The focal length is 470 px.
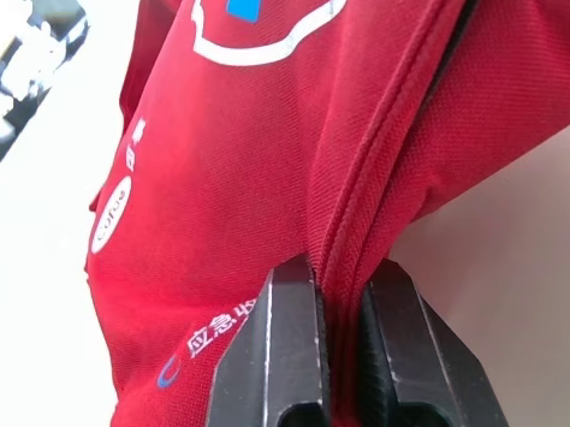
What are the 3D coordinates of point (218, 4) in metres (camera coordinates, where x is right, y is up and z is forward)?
(-0.019, 0.060, 0.139)

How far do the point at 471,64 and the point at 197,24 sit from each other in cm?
10.1

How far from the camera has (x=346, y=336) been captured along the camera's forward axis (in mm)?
74

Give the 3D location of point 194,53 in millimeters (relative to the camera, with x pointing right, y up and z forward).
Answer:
(-28, 49, 145)

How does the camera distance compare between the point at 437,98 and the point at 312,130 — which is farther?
the point at 312,130

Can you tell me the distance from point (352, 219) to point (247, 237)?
0.050 metres

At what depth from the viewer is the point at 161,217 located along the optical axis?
0.146 metres

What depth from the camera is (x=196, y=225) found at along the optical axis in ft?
0.433

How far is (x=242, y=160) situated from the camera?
12.3 cm

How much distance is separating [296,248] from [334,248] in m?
0.030

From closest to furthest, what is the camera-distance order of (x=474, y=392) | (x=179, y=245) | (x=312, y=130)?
1. (x=474, y=392)
2. (x=312, y=130)
3. (x=179, y=245)

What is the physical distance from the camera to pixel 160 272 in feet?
0.468

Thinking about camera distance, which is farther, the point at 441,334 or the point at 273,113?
the point at 273,113

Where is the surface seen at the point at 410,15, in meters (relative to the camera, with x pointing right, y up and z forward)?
(0.018, 0.028, 0.068)

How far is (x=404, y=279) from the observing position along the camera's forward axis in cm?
7.3

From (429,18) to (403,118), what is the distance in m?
0.014

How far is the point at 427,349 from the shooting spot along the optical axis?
6.3 cm

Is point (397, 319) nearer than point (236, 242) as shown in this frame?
Yes

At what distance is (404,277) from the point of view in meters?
0.073

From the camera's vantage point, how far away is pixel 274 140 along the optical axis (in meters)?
0.116

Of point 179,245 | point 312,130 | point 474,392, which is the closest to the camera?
point 474,392

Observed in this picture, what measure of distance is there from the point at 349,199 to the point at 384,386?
0.027 metres

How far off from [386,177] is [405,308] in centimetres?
1.9
